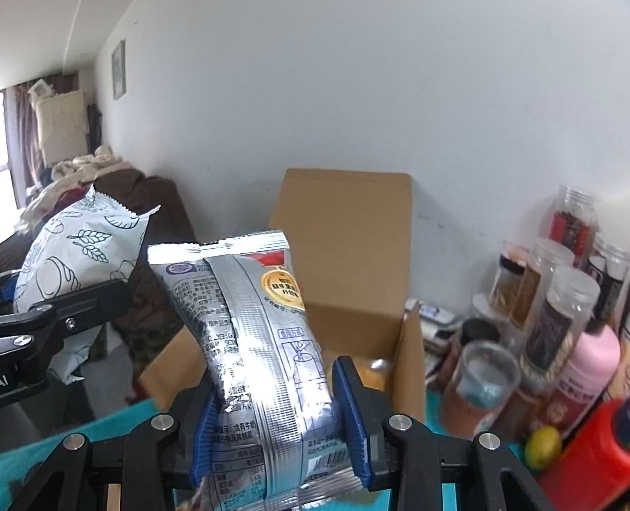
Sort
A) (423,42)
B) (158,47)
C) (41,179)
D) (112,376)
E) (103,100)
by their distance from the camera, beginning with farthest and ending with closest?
1. (103,100)
2. (41,179)
3. (158,47)
4. (112,376)
5. (423,42)

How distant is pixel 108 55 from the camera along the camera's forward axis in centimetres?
152.4

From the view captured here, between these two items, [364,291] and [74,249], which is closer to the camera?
[74,249]

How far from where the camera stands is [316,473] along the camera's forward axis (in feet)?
0.28

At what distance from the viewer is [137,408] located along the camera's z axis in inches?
12.76

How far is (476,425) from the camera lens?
0.28 m

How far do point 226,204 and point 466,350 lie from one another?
0.82 m

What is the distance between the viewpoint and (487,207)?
16.67 inches

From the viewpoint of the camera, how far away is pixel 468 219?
0.45 m

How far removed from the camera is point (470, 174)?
429mm

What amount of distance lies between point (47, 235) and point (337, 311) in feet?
1.21

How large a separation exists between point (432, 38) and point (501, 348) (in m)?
0.46

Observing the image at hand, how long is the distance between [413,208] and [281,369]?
0.48m

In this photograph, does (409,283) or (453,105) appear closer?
(453,105)

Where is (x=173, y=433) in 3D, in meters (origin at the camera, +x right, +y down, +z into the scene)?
(-0.036, 0.046, 0.065)

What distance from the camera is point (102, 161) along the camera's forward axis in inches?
67.88

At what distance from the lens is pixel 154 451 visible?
2.19 inches

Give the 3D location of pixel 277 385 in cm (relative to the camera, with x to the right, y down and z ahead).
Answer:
(-1.1, 3.9, 8.6)

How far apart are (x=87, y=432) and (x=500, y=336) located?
564mm

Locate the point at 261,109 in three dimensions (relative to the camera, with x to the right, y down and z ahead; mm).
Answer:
(-125, -366, 700)

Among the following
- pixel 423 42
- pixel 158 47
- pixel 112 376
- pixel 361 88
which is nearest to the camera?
pixel 423 42

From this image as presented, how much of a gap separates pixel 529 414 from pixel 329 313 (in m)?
0.31

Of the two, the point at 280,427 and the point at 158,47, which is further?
the point at 158,47
